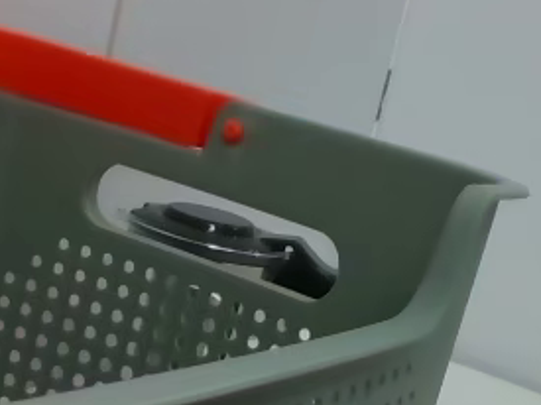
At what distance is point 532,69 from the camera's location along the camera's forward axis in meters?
0.908

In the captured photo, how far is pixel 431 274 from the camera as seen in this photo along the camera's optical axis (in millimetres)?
320

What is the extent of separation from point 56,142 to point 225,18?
28.6 centimetres

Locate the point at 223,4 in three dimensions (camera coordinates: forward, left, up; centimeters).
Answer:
(73.5, 2.8, 11.9)

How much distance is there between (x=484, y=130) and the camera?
926mm

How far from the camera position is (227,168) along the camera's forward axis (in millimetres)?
445

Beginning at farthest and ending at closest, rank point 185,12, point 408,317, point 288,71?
1. point 288,71
2. point 185,12
3. point 408,317

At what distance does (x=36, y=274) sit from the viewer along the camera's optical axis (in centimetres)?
47.9

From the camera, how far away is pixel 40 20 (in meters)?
0.597

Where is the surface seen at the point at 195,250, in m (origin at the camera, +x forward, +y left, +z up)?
(0.576, 0.036, -0.023)

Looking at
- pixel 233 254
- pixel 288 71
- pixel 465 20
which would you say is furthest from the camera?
pixel 465 20

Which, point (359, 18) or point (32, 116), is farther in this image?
point (359, 18)

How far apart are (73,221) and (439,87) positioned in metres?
0.526

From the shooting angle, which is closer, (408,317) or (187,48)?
(408,317)

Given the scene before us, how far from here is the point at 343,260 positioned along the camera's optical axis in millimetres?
417

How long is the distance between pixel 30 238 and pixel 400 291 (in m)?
0.159

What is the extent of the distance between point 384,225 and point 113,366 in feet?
0.423

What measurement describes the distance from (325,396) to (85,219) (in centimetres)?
21.9

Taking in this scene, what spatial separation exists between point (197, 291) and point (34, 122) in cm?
9.4

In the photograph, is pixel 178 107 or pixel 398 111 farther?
pixel 398 111

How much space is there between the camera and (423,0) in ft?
3.125

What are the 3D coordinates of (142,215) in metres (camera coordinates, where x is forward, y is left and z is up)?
(0.602, 0.064, -0.007)

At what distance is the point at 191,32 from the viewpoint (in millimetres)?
712
